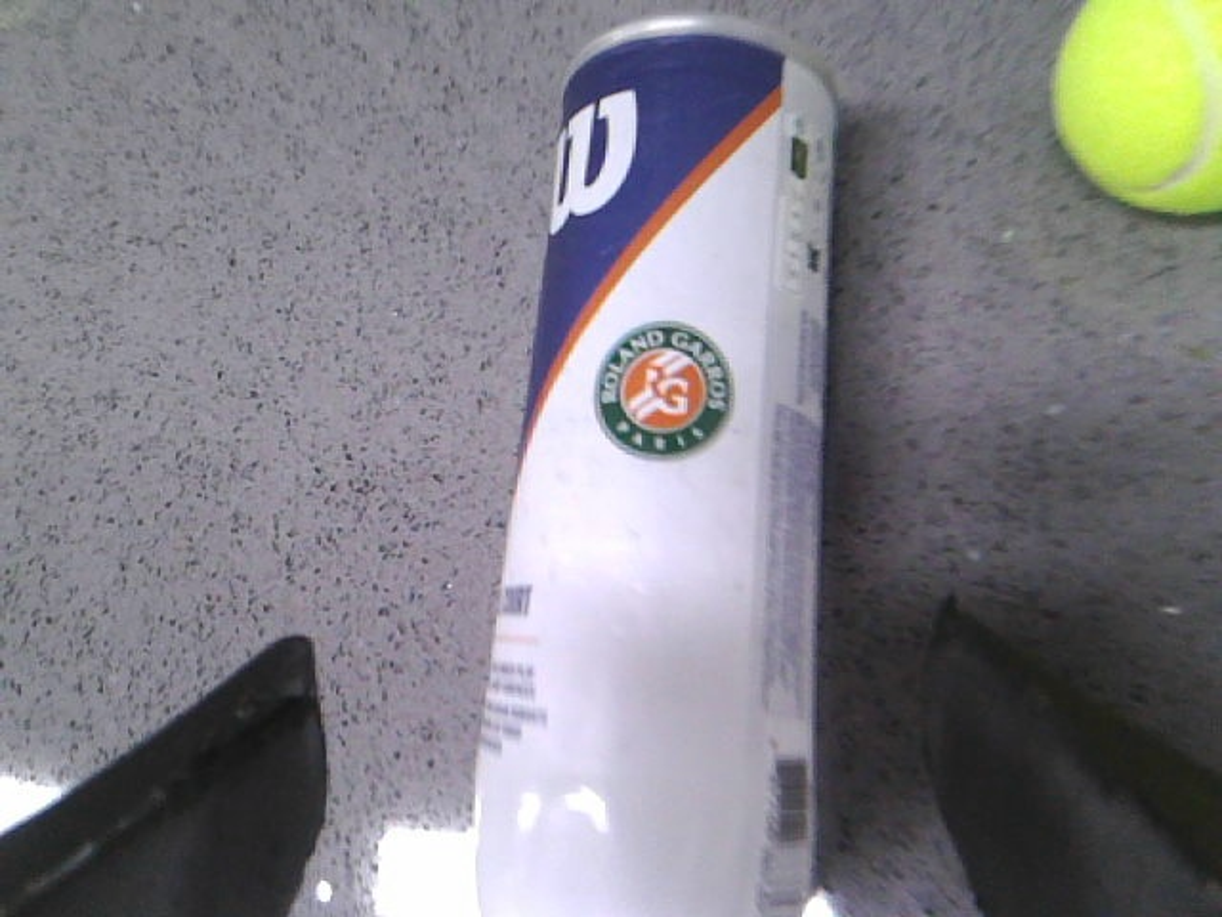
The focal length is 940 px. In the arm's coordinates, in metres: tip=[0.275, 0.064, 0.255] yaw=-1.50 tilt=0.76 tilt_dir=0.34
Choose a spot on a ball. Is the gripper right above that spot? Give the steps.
Ball: pixel (1138, 65)
Where the gripper would land: (721, 731)
Gap right in the image ≈ 0.103 m
Gap up in the image ≈ 0.144 m
Image right, in the arm's axes = (cos(yaw), sin(yaw)) = (cos(-1.50), sin(-1.50)) = (0.071, -0.997)
Image up, in the arm's axes = (-sin(yaw), cos(yaw)) = (0.997, 0.071)
Move = gap right × image right + gap up × image up = 0.103 × (0.071, -0.997) + 0.144 × (0.997, 0.071) = (0.151, -0.092) m
New position = tip + move = (0.275, 0.064) + (0.151, -0.092) = (0.426, -0.028) m
Distance to move = √(0.151² + (-0.092)²) = 0.177 m
Lined up (within 0.02 m)? 0.177 ≥ 0.02, so no
